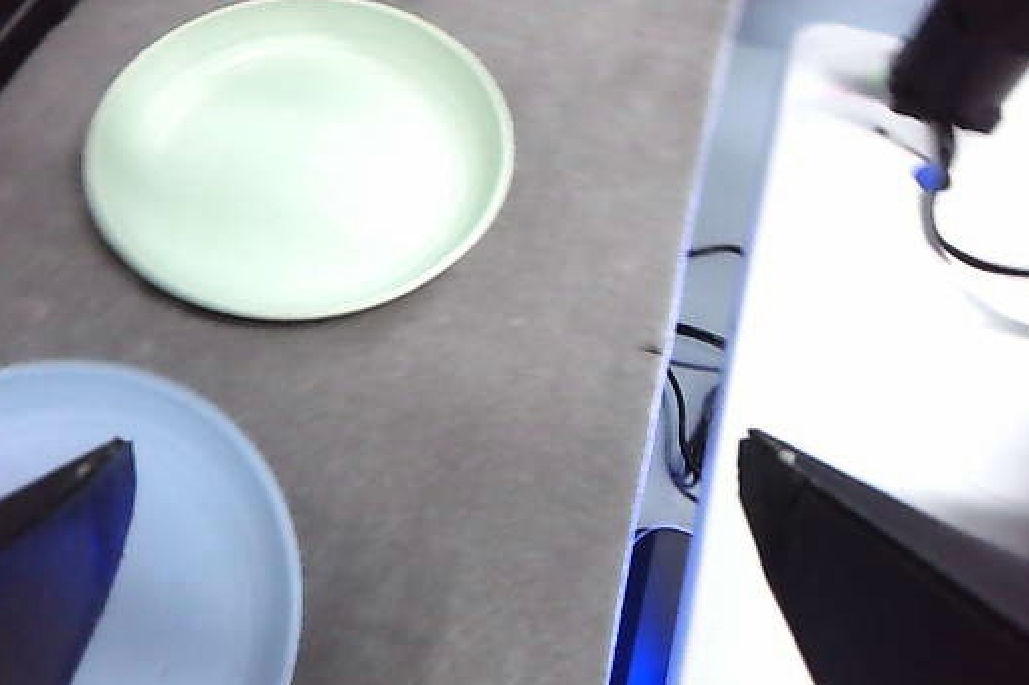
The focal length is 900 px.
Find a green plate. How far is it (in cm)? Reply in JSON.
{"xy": [299, 153], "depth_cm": 45.5}
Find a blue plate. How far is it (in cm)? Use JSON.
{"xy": [196, 579], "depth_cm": 33.9}
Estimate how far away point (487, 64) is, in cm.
49.7
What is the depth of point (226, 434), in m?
0.348
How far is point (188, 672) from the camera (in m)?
0.323
